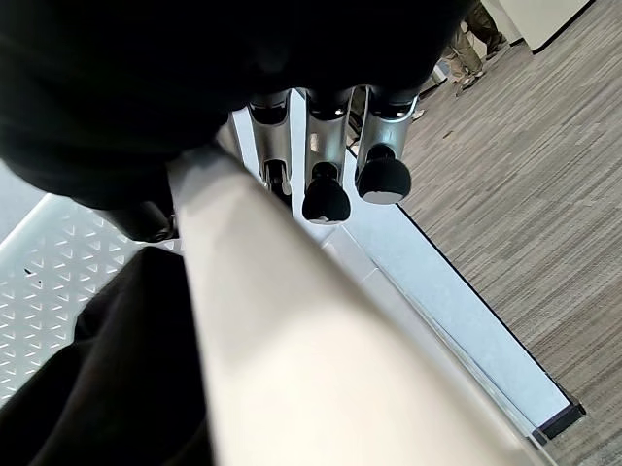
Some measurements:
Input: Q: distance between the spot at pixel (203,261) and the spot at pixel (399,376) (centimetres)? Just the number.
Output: 4.1
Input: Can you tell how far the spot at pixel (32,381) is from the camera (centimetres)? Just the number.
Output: 11.7
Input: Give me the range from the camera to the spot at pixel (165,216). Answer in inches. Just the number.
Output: 3.7
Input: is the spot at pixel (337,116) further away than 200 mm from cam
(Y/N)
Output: N
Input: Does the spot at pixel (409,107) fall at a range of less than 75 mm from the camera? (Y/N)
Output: N
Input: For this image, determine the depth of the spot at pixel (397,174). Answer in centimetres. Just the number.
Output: 12.2
